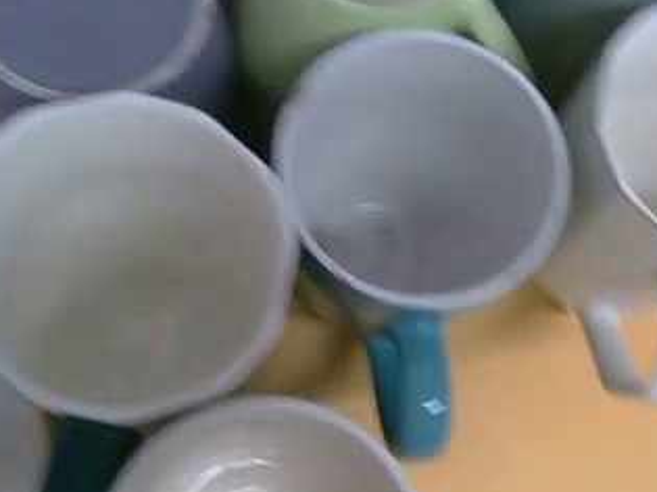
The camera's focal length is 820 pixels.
viewer distance to the surface at column 424, row 374 (cm): 22.6
depth of the surface at column 391, row 388 (cm): 23.4
farther item, the surface at column 405, row 197 vs the surface at column 172, row 113: surface at column 405, row 197
distant one of the surface at column 349, row 407, the surface at column 380, row 488: surface at column 349, row 407
point-to-point distance the surface at column 380, row 163–the surface at column 405, row 197 (cm): 2.1
